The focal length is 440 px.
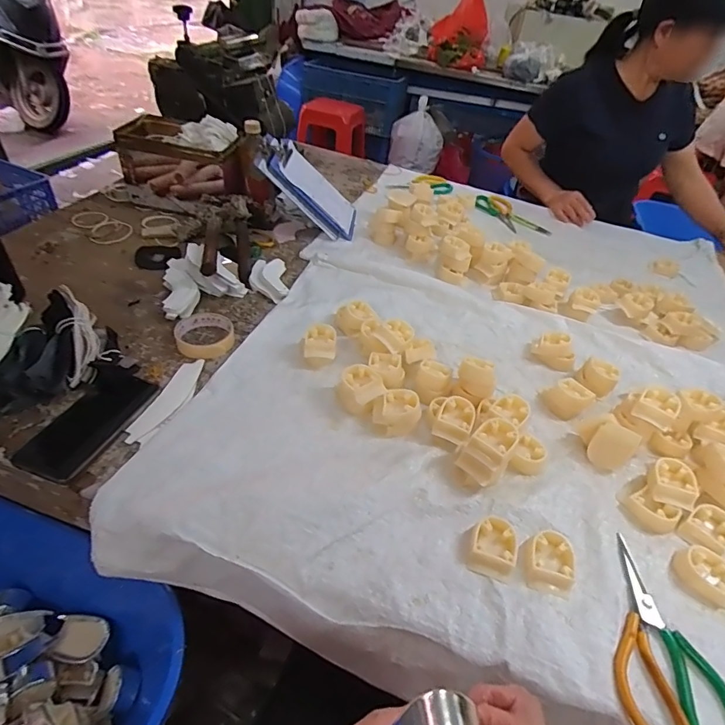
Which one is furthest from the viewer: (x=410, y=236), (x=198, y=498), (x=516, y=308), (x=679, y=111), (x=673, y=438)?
(x=679, y=111)

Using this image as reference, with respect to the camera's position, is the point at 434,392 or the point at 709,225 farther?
the point at 709,225

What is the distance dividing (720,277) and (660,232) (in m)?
0.37

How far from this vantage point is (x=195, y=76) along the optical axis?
106.7cm

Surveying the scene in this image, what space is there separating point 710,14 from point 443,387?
44.40 inches

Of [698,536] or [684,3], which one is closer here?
[698,536]

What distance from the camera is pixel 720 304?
3.196ft

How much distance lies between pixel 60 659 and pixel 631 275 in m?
1.29

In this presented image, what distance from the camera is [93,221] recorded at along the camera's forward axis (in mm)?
876

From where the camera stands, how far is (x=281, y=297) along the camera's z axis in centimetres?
76.8

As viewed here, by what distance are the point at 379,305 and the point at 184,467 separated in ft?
1.42

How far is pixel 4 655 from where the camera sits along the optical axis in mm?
479

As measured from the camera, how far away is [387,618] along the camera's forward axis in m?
0.42

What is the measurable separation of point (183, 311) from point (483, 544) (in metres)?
0.55

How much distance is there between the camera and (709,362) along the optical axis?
2.462ft

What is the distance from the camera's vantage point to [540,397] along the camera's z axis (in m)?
0.67

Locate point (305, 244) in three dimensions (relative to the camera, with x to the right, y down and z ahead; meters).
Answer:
(-0.121, -0.250, 0.938)

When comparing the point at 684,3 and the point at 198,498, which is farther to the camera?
the point at 684,3

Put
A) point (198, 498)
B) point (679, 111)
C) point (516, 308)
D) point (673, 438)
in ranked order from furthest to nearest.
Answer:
point (679, 111) > point (516, 308) > point (673, 438) > point (198, 498)

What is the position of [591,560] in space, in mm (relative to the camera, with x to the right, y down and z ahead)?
(250, 216, 483)

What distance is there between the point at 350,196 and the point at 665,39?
2.706 feet

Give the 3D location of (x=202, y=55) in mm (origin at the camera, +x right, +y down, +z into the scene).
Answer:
(-375, -719, 1034)

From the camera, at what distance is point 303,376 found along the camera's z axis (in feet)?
2.12
